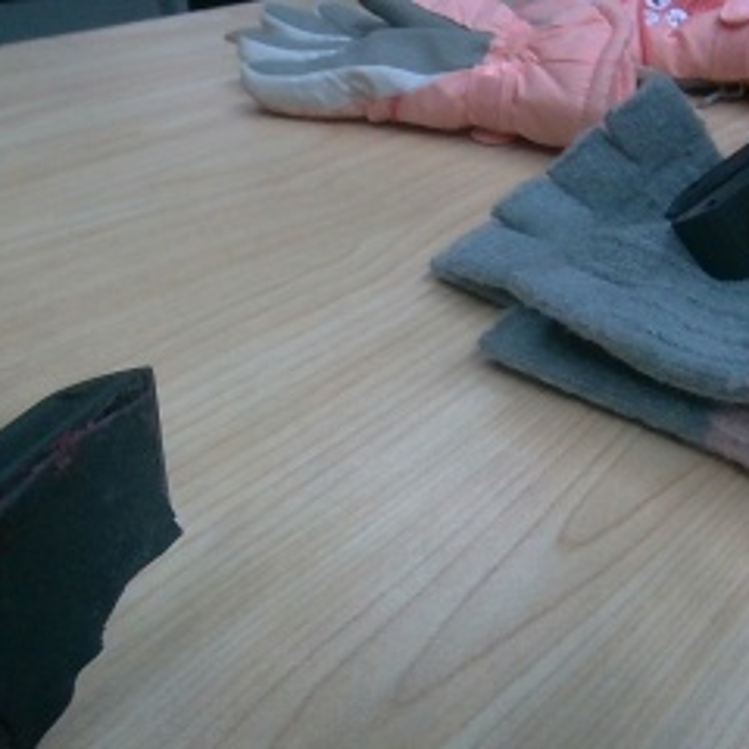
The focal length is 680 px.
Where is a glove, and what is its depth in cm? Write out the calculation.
Pixel: (438, 63)
Opposite edges: (241, 73), (635, 73)
Apparent size = 635 − 241 = 394 px
Real size ≈ 18.7 cm
Depth = focal length × real size ÷ apparent size = 680 × 18.7 ÷ 394 = 32.3 cm
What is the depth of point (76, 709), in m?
0.120
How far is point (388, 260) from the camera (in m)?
0.240
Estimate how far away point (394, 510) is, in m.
0.157
